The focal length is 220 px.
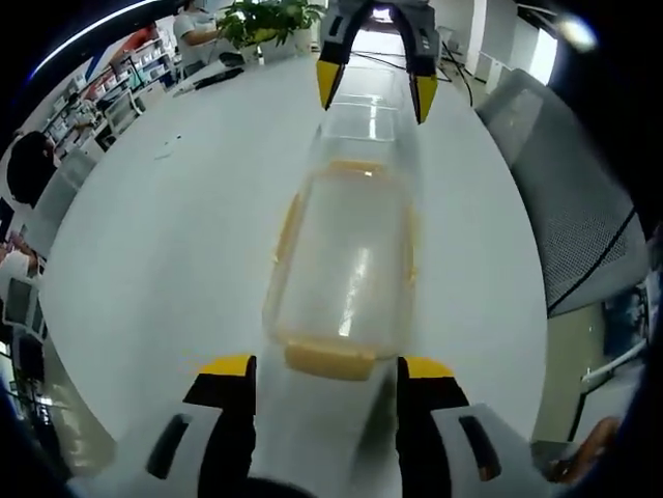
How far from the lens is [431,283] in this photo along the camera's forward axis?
0.166 m

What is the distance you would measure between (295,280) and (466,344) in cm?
15.2

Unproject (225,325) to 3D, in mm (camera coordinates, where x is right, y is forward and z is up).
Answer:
(-85, 161, -56)

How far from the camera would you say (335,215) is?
0.199 metres

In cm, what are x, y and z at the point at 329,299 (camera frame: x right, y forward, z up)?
(0.1, 16.6, -3.3)

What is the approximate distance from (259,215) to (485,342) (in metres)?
0.240

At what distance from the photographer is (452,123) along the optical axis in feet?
0.903

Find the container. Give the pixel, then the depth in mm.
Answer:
(347, 265), 178 mm

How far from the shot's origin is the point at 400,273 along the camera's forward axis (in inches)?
6.76

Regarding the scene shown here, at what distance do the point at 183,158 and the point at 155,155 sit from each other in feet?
0.398

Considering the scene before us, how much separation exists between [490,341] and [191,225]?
0.318m

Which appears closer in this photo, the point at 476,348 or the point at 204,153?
the point at 476,348

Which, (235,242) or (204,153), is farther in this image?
(204,153)

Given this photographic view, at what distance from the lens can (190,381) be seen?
0.139 metres

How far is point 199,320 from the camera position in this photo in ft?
0.536

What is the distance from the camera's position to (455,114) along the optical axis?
29.3cm

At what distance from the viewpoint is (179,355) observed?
0.149m

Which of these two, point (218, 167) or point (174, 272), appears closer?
point (174, 272)
